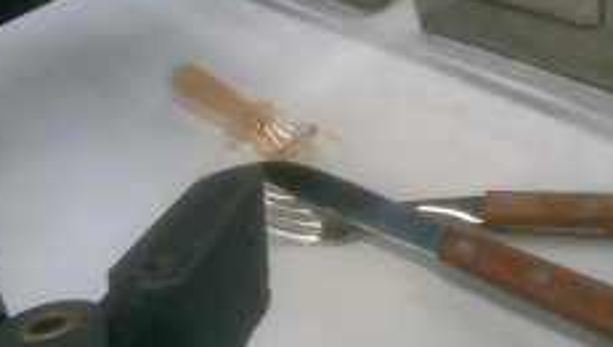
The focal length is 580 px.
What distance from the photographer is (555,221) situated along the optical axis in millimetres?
186

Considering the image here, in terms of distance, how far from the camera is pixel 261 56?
348 millimetres

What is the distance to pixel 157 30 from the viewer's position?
0.42m

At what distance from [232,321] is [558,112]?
0.20 m

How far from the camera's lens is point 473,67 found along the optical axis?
0.28 m

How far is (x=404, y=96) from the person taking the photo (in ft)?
0.91

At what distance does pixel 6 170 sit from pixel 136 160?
0.08m

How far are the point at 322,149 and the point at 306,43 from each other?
100 millimetres

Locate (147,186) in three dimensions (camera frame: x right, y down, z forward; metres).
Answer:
(-0.075, 0.006, 0.294)

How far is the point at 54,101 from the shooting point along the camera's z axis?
0.39 metres

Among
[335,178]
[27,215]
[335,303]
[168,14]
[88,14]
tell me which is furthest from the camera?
[88,14]

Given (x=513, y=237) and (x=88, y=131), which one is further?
(x=88, y=131)

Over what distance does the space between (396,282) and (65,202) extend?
183mm

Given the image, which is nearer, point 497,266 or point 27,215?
point 497,266

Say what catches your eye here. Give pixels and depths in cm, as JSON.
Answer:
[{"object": "knife", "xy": [457, 252], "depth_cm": 18.9}]

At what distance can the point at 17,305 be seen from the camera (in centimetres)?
26.2

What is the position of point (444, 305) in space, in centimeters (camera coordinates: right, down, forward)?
(4.7, 4.5, 19.1)

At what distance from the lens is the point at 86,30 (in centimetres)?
45.6
